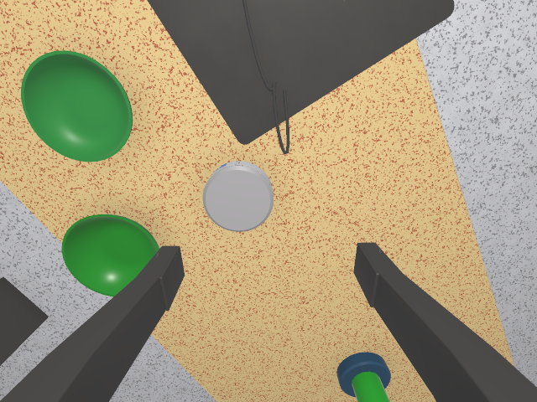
In gripper-forward terms, how far away is the bowl seen at (107, 251) from the tips, in cm? No need to be exact. Leave out the unit.
Answer: 20
How far laterally do the gripper fingers have to travel to be aligned with the bowl seen at (107, 251), in cm? No need to be exact. Leave out the unit. Use signs: + is right.
Answer: -22
You're looking through the wrist camera. How would you move to aim straight at the spot at pixel (255, 41), in cm? No need to be exact. Leave out the unit. Positive means right and up.
Answer: [-1, +13]
Do we move right or left to line up with the bowl seen at (76, 105)?
Answer: left
if the hand moves 9 cm straight ahead, does it still fall short of the can
Answer: Yes.
Using the camera on my hand, how far up or down is the bowl seen at (76, 105) from where I point, in cm? No need to be exact. Leave out the unit. Use signs: + is up.
Answer: +7
